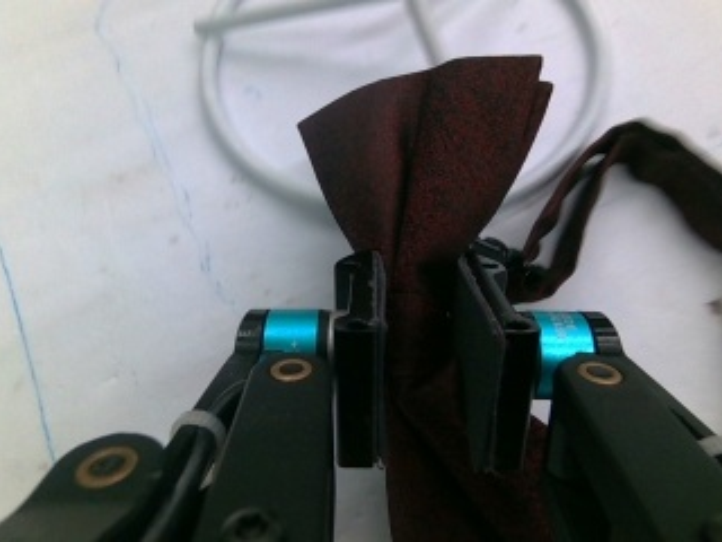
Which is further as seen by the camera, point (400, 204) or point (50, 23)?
point (50, 23)

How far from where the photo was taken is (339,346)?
7.2 cm

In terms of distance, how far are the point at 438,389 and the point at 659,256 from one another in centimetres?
8.7

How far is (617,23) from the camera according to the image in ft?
0.554

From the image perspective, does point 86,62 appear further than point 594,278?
Yes

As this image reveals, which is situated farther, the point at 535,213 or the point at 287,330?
the point at 535,213

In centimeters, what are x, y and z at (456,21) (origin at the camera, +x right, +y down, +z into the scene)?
(3.4, -8.9, 17.2)

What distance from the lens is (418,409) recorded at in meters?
0.087

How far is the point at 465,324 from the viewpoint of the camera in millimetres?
84

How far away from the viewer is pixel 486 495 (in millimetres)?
81

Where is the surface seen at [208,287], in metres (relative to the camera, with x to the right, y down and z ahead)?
(-0.043, 0.005, 0.137)

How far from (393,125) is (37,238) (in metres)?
0.118

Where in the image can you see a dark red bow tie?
(436, 159)

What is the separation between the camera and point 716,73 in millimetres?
159

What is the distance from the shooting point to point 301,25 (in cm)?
17.5

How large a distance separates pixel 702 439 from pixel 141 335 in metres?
0.125

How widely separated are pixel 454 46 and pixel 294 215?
84mm

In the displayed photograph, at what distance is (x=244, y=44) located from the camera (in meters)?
0.174
